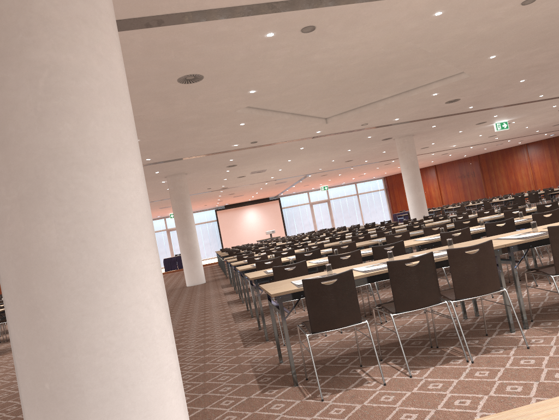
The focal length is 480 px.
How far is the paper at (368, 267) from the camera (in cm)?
476.6
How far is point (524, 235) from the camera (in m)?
5.01
